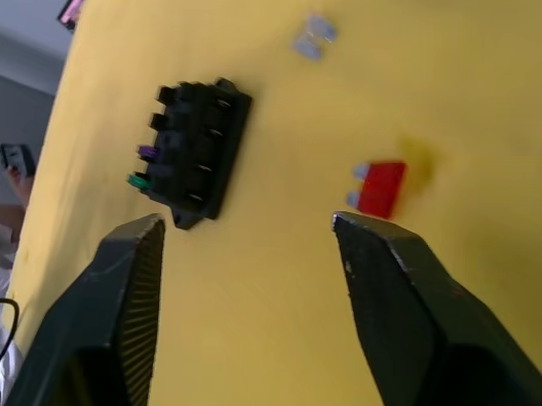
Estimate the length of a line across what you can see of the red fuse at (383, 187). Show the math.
Real span ~ 1.2 cm
Edges: (362, 180), (398, 192)
Span in pixels = sqrt((398 - 362)**2 + (192 - 180)**2) = 38 px
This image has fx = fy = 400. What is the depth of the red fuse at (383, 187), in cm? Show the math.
Depth = focal length * real span / span in pixels = 400 * 1.2 / 38 = 12.6 cm
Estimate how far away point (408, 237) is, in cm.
8.0
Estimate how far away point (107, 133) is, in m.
0.403
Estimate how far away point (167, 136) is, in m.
0.213
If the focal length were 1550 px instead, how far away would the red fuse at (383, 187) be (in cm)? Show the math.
Depth = focal length * real span / span in pixels = 1550 * 1.2 / 38 = 48.9 cm
